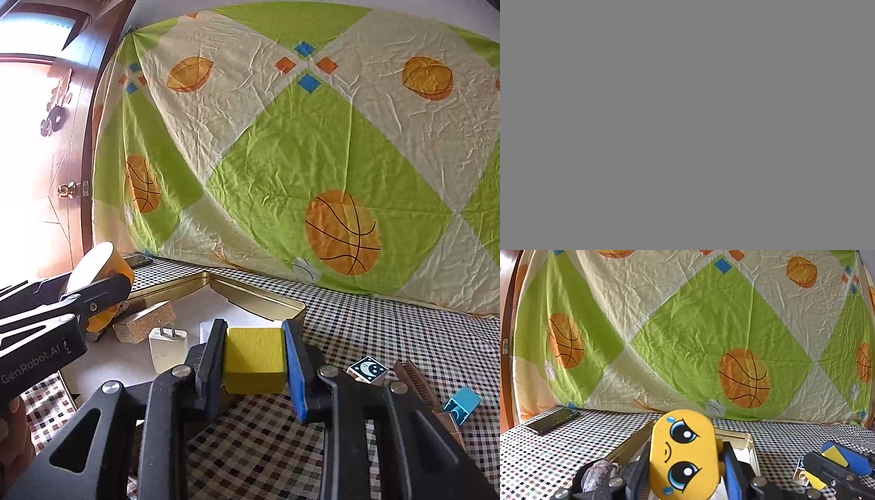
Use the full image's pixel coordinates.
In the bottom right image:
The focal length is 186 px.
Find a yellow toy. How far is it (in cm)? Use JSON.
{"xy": [684, 461], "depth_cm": 9.6}
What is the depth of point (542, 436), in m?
0.311
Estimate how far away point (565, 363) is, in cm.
42.7
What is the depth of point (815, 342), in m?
0.453
